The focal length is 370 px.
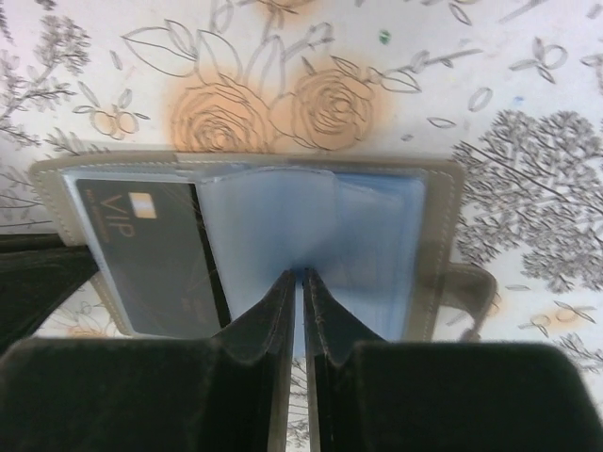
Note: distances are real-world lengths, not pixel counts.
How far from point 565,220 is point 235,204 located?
0.379 feet

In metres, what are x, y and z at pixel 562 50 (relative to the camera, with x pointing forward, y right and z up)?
(0.099, 0.071, 0.049)

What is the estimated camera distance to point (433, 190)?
12.6 centimetres

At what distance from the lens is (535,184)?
0.12 m

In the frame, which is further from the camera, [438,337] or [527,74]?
[438,337]

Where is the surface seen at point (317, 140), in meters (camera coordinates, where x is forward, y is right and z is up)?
(0.126, 0.005, 0.030)

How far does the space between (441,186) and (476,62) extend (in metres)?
0.04

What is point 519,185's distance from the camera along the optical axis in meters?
0.12

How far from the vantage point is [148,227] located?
15.1cm

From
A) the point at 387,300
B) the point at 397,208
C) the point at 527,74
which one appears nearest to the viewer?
the point at 527,74

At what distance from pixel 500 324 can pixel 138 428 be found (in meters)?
0.16

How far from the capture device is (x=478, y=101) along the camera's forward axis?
0.11 m

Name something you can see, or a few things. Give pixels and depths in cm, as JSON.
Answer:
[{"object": "pale blue pocket leaf", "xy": [367, 226], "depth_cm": 13.5}]

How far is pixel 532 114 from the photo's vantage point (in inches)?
4.27

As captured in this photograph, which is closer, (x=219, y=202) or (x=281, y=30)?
(x=281, y=30)

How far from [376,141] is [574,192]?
0.215 feet

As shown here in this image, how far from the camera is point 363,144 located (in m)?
0.12

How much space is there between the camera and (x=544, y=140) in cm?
11.2
